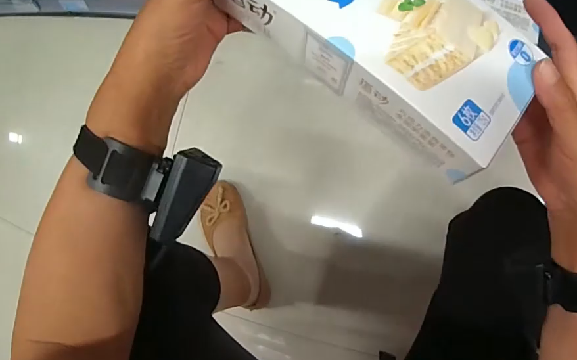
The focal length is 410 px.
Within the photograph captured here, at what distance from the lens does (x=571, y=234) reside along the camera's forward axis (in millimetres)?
259

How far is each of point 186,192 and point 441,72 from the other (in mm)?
187

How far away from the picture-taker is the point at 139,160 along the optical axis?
0.869 ft

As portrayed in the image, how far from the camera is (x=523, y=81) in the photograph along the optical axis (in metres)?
0.22

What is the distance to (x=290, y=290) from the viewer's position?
761 mm

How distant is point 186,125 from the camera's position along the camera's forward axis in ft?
2.70

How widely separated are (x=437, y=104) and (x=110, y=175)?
0.21 metres

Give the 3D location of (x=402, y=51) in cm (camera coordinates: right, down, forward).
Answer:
(6.6, -7.7, 22.4)

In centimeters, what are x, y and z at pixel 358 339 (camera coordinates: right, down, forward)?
(13.4, 31.3, 74.2)

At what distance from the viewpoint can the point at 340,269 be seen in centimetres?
74.0

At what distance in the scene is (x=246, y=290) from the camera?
2.188 ft

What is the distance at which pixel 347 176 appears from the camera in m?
0.77

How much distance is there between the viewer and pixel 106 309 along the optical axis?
25.9 cm

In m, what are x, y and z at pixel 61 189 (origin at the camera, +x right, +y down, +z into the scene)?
(-0.159, 0.005, 0.250)

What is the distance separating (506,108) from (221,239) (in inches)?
23.72
